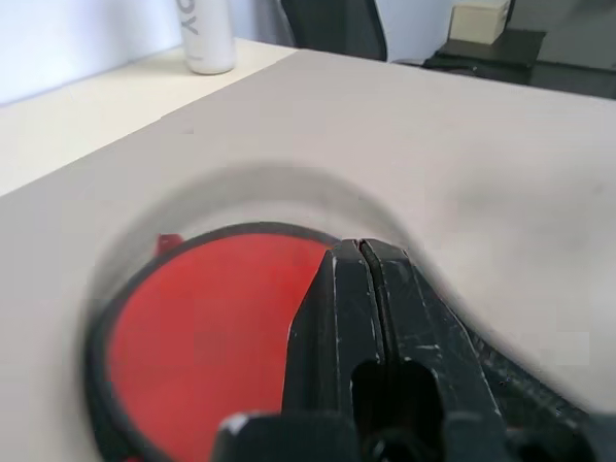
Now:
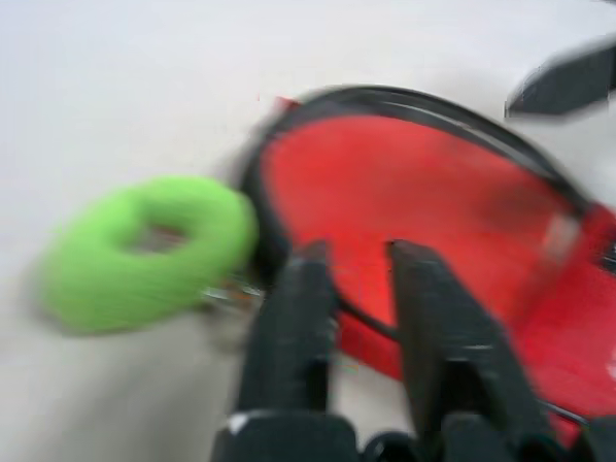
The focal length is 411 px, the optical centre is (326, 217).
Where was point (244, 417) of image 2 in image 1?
on the gripper
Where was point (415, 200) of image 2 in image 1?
out of view
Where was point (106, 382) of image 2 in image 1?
out of view
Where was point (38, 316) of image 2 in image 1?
out of view
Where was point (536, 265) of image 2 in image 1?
out of view
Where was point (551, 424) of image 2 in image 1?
on the gripper
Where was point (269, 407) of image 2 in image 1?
on the gripper
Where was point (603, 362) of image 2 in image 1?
out of view
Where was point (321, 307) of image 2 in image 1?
on the gripper
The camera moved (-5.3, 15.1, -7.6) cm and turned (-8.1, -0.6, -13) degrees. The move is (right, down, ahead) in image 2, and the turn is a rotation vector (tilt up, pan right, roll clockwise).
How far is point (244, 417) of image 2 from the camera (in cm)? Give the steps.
In image 1: it moves with the camera, so can't triangulate
Depth by eye: about 5.6 cm
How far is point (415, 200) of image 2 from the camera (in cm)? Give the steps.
In image 1: out of view, so can't triangulate
Depth by eye: about 20.0 cm
